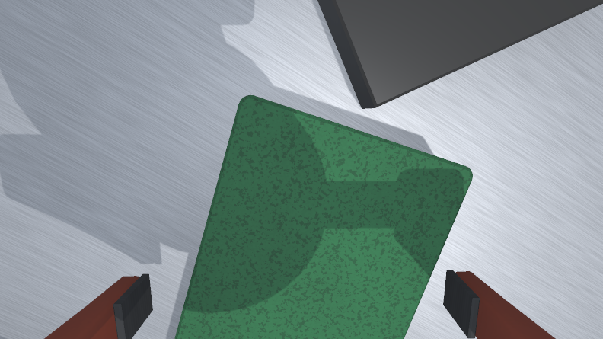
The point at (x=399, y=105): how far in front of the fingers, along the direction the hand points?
roughly 2.2cm

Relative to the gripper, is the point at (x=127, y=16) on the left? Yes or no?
yes

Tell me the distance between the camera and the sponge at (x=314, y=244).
roughly 10.1cm

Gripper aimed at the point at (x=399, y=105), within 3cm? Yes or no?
no

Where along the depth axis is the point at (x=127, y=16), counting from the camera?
roughly 11.1cm

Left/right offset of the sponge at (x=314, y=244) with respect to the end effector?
right: 0.5cm

